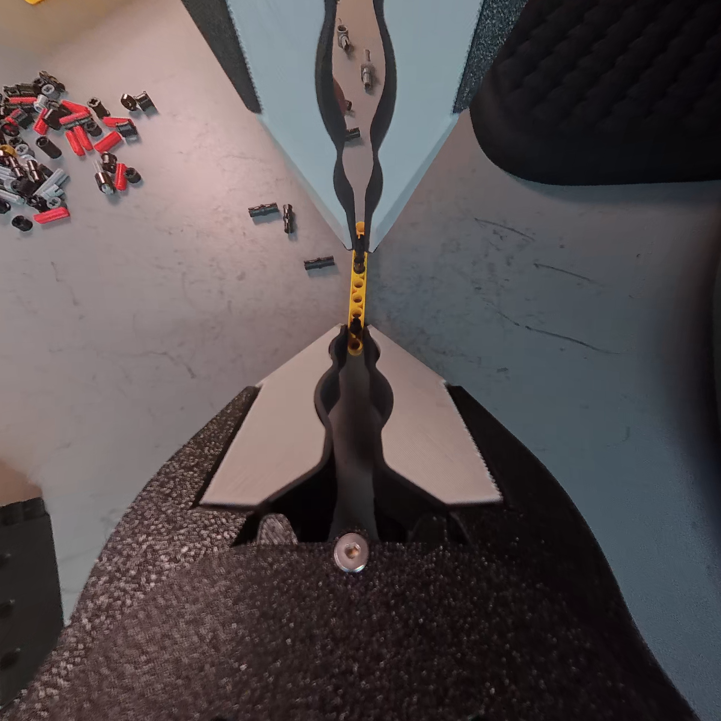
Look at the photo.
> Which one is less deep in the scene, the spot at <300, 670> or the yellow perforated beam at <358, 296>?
spot at <300, 670>
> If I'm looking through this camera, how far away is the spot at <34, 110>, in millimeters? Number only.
185
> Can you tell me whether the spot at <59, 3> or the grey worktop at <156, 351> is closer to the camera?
grey worktop at <156, 351>
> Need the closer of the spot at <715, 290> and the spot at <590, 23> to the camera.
spot at <715, 290>
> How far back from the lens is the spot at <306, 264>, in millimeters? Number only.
159
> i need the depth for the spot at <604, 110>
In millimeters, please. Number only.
163
